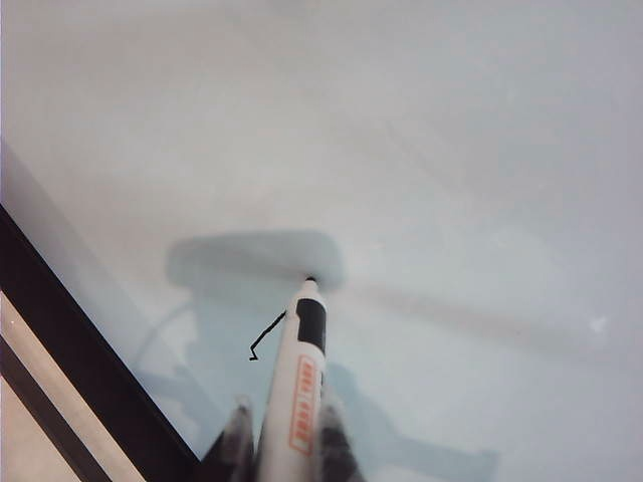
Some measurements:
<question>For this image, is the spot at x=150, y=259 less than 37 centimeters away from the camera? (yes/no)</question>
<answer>Yes.</answer>
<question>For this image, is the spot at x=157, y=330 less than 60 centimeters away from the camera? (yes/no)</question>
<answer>Yes.</answer>
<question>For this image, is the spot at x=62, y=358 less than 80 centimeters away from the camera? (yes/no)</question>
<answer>Yes.</answer>
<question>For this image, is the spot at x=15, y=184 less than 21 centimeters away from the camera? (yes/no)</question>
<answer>No.</answer>
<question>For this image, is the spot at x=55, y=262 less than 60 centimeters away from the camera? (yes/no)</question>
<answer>Yes.</answer>
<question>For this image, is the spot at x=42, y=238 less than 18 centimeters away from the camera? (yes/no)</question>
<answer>No.</answer>
